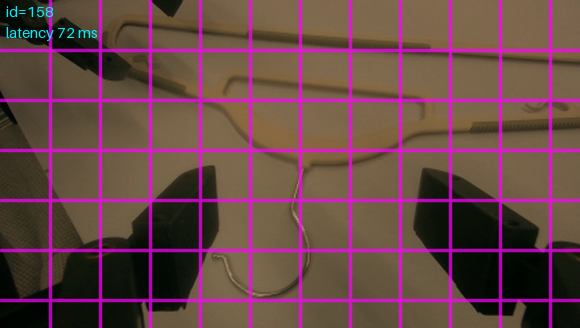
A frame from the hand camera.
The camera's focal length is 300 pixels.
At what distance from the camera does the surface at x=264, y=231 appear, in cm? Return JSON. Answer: {"result_cm": 16.9}
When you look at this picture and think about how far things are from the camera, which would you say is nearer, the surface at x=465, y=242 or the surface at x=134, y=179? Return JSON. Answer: {"result": "surface at x=465, y=242"}
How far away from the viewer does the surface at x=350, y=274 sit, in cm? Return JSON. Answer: {"result_cm": 15.5}
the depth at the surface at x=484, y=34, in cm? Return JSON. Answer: {"result_cm": 24.0}
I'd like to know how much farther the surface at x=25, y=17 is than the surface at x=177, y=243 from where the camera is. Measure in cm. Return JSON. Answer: {"result_cm": 8.8}
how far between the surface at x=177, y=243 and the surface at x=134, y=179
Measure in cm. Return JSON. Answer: {"result_cm": 14.5}
